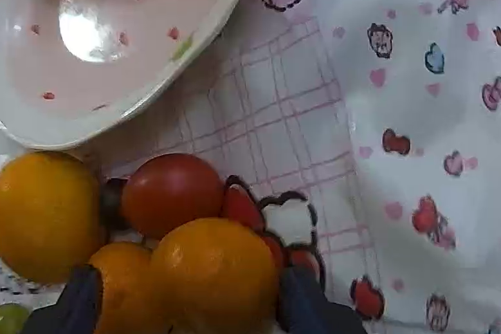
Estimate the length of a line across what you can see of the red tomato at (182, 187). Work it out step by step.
Physical size ~ 4.0 cm
Opposite edges: (120, 212), (218, 174)
Apparent size = sqrt((218 - 120)**2 + (212 - 174)**2) = 105 px
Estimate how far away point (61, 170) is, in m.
0.162
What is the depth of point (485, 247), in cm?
8.1
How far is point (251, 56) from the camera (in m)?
0.136
